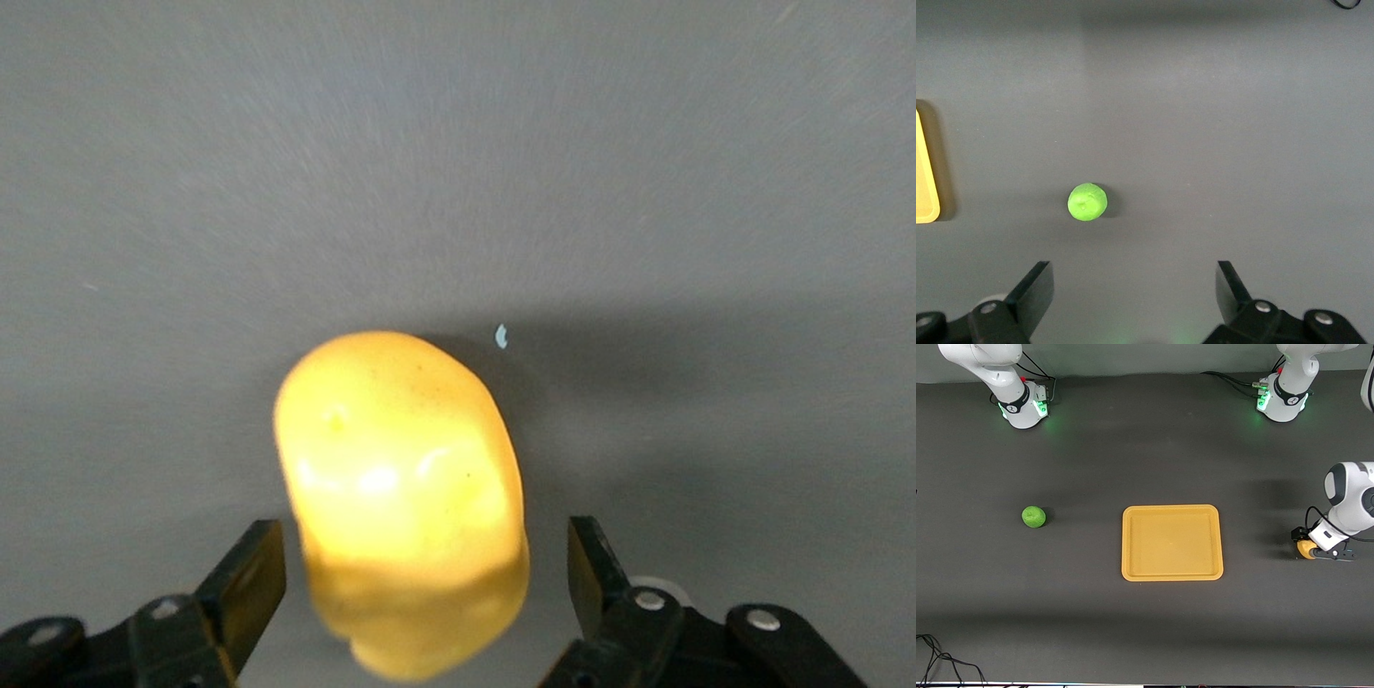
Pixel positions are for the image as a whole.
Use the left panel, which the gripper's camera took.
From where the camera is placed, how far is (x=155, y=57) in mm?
158

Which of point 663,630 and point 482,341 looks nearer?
point 663,630

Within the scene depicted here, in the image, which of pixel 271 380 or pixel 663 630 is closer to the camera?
pixel 663 630

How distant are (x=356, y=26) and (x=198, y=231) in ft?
0.247

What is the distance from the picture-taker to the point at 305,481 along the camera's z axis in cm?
13.1

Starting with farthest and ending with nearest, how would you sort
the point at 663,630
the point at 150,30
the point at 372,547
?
the point at 150,30
the point at 372,547
the point at 663,630

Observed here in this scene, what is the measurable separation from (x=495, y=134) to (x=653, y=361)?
0.083m

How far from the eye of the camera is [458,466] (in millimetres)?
129

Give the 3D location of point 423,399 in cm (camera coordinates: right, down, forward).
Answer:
(-0.9, 1.2, 13.1)

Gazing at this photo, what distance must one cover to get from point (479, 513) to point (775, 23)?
15.8 cm

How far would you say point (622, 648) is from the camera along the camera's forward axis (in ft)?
0.296

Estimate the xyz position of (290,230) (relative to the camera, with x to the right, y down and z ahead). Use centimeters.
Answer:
(-5.1, -3.6, 16.6)

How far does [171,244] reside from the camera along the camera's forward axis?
6.56 inches

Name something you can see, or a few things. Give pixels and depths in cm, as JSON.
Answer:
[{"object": "potato", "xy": [400, 487], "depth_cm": 12.7}]

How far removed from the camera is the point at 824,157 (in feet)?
0.532

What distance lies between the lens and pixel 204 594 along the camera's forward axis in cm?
11.6

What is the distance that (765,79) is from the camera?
6.26 inches

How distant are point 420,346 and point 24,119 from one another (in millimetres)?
136
